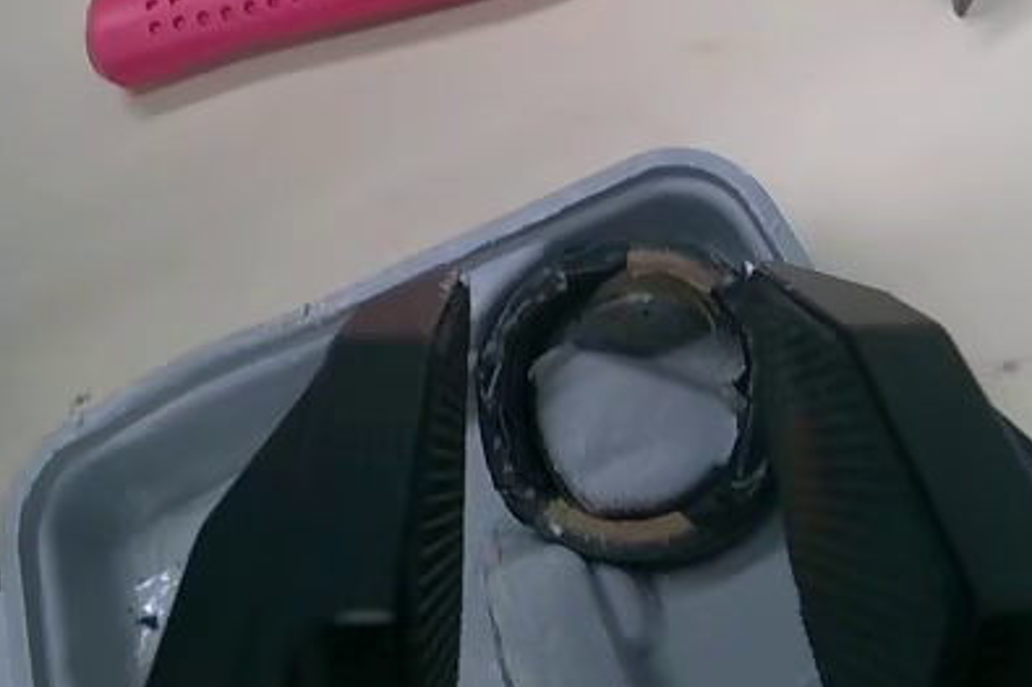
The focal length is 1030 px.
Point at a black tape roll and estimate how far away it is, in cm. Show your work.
Location: (685, 531)
Edges: (597, 245), (640, 566)
Apparent size = √((640 − 597)² + (566 − 245)²) = 324 px
True size ≈ 4.4 cm
Depth = focal length × true size / apparent size = 1030 × 4.4 / 324 = 14.0 cm
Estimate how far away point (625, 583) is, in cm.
13.9
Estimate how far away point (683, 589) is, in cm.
14.0
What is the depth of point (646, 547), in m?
0.135
